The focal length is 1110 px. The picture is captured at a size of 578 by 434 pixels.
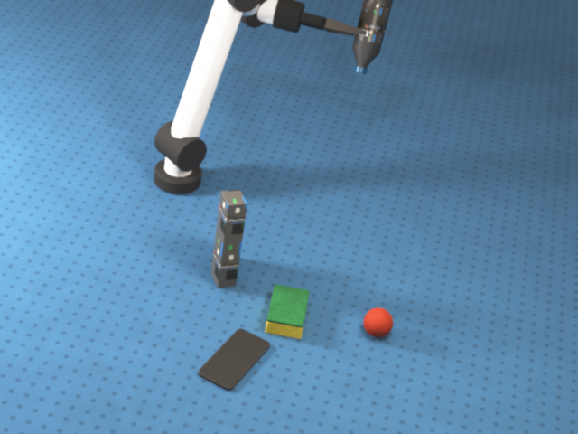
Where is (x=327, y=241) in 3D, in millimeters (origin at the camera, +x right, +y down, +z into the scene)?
(82, 53, 2361)

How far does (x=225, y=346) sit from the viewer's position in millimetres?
2053

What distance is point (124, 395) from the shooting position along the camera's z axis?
193.4 centimetres

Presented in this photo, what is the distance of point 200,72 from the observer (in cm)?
230.4

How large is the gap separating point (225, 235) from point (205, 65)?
1.297 ft

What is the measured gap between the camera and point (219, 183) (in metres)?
2.479

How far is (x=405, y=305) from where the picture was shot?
2230mm

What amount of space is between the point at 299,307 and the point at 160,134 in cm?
53.1

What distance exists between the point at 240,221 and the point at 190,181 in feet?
1.118

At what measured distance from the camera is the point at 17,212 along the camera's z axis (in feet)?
7.539

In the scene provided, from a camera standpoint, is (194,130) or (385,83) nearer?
(194,130)

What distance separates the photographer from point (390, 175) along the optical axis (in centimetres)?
259.5

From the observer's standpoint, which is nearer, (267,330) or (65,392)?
(65,392)

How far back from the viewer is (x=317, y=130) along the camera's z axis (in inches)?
106.67

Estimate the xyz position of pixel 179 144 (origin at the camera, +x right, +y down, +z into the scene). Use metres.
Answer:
(-0.233, -0.154, 2.356)

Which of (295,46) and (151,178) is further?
(295,46)

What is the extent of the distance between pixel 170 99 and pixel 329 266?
69.4 cm
